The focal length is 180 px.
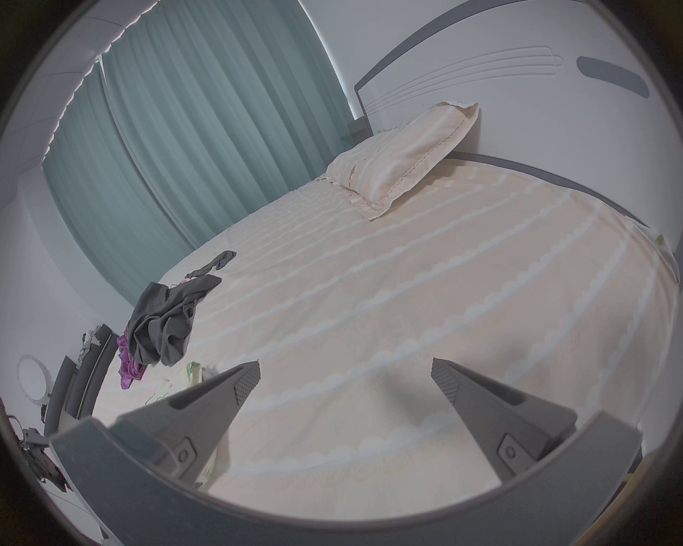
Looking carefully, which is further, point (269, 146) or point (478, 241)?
point (269, 146)

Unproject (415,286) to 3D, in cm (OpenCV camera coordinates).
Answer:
(9.6, 1.7, 22.8)

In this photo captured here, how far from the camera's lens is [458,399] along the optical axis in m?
0.07

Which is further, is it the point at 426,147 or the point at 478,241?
the point at 426,147

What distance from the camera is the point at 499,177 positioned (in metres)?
0.32

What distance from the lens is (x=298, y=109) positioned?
107.9 cm

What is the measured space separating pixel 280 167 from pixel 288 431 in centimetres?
156.8

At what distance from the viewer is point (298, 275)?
0.35m

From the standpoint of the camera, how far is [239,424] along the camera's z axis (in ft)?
0.56

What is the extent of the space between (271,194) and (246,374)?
1581 millimetres

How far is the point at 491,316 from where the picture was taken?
0.516 ft

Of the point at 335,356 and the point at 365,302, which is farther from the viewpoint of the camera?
the point at 365,302

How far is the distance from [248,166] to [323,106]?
74.8cm

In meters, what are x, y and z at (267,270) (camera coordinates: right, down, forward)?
(-0.174, -0.007, 0.418)

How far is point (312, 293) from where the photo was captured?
11.71 inches

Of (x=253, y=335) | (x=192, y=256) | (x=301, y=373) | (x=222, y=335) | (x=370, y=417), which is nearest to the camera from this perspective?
(x=370, y=417)

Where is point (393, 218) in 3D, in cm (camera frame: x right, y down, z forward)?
(11.0, -11.5, 36.9)

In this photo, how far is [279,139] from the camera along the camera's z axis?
1.16m

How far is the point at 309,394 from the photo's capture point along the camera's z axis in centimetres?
17.8

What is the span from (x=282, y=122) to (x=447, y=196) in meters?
1.37

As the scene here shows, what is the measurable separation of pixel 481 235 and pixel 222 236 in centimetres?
125.9

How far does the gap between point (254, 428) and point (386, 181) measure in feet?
1.68

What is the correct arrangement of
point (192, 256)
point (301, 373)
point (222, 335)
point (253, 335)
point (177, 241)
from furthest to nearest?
point (177, 241), point (192, 256), point (222, 335), point (253, 335), point (301, 373)
